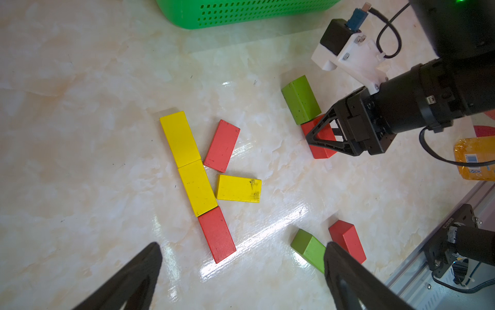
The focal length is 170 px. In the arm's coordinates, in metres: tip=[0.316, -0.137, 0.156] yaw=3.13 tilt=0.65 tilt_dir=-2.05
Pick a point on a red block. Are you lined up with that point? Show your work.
Red block: at (322, 153)
Going straight down, the gripper lands at: (211, 206)
Offset right in the image: about 0.166 m
Offset up in the image: about 0.066 m
Image right, in the arm's axes = (cos(yaw), sin(yaw)) = (cos(3.13), sin(3.13)) = (-1.000, 0.012)
Image up, in the arm's axes = (-sin(yaw), cos(yaw)) = (-0.012, -1.000)
Move = offset right * image right + offset up * image up = 0.166 * (-1.000, 0.012) + 0.066 * (-0.012, -1.000) = (-0.167, -0.064) m
Goal = tip + move = (0.316, -0.137) + (-0.167, -0.064) = (0.149, -0.201) m
Distance to move = sqrt((-0.167)^2 + (-0.064)^2) = 0.179 m
Lined up (within 0.02 m)? 0.179 >= 0.02, so no
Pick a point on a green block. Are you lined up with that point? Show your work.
Green block: at (300, 99)
Going straight down, the gripper lands at: (211, 206)
Offset right in the image: about 0.126 m
Offset up in the image: about 0.138 m
Image right, in the arm's axes = (cos(yaw), sin(yaw)) = (cos(3.13), sin(3.13)) = (-1.000, 0.012)
Image up, in the arm's axes = (-sin(yaw), cos(yaw)) = (-0.012, -1.000)
Move = offset right * image right + offset up * image up = 0.126 * (-1.000, 0.012) + 0.138 * (-0.012, -1.000) = (-0.128, -0.136) m
Goal = tip + move = (0.316, -0.137) + (-0.128, -0.136) = (0.188, -0.273) m
Distance to move = sqrt((-0.128)^2 + (-0.136)^2) = 0.187 m
Lined up (within 0.02 m)? 0.187 >= 0.02, so no
